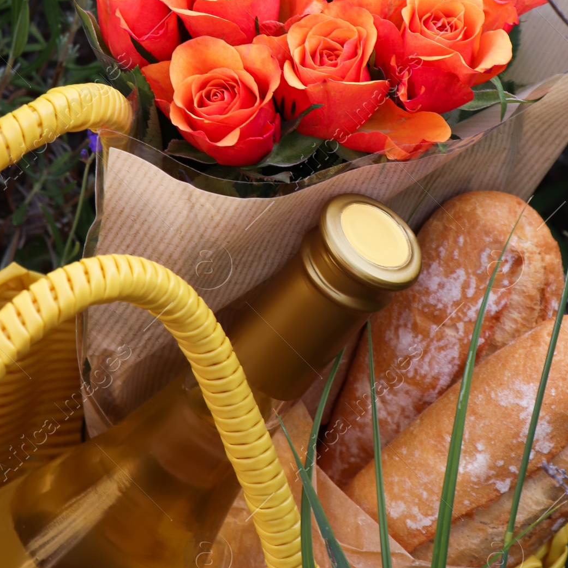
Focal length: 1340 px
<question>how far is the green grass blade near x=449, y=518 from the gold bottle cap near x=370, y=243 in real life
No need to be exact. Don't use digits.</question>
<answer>eighty-nine millimetres</answer>
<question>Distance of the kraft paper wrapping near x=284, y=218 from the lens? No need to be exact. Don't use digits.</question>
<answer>four hundred fifty-four millimetres</answer>
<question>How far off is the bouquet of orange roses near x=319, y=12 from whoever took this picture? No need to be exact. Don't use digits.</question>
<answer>four hundred fifty-four millimetres</answer>
